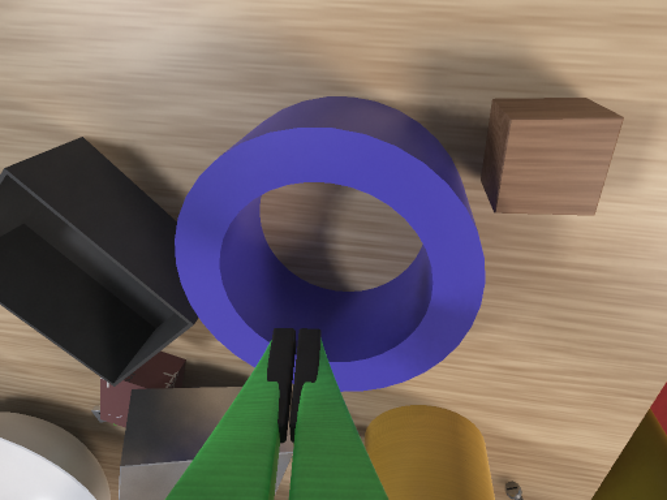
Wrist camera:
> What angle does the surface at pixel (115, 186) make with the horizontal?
90 deg.
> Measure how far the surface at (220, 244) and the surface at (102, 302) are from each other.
12 centimetres.
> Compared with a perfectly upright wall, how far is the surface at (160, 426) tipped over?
0 deg.
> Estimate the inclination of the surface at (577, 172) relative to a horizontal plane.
0 deg.
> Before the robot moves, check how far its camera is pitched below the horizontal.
59 deg.
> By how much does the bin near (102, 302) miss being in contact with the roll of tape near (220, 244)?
1 centimetre.
